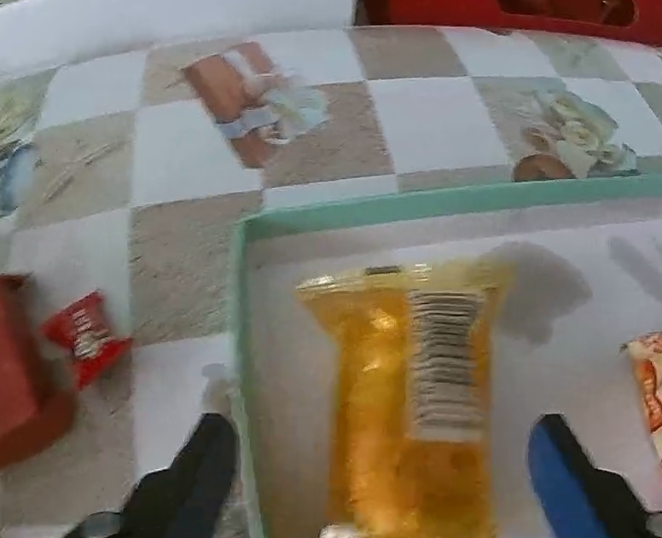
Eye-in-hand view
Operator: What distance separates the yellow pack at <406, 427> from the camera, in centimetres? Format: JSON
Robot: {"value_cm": 13.0}
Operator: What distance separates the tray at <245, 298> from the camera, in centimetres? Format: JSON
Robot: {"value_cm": 18.4}
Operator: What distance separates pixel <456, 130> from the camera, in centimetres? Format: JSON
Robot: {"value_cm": 26.0}
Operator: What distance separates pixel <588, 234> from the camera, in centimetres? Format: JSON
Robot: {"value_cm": 22.0}
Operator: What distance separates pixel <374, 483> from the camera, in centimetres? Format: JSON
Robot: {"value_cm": 13.0}
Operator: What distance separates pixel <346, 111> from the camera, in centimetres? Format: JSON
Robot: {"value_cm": 26.2}
